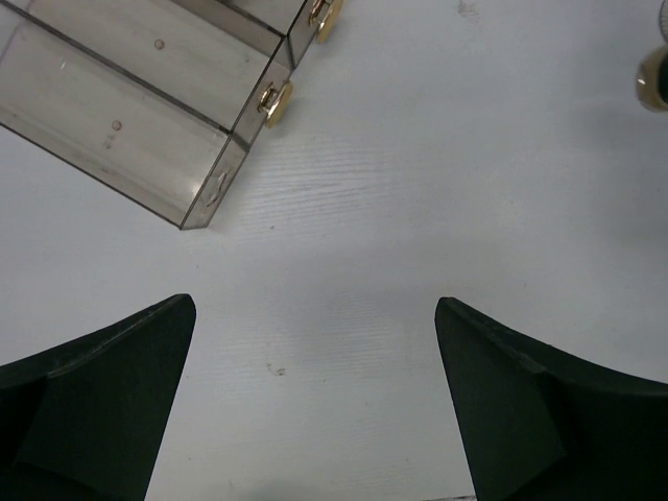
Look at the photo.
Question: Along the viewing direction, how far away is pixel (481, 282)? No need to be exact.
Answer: 36 cm

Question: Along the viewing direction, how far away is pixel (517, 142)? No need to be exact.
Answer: 35 cm

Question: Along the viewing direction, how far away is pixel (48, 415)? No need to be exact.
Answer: 7 cm

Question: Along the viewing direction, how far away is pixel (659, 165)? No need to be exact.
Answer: 36 cm

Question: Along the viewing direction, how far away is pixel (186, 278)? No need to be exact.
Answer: 36 cm

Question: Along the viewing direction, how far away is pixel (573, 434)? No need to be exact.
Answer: 7 cm

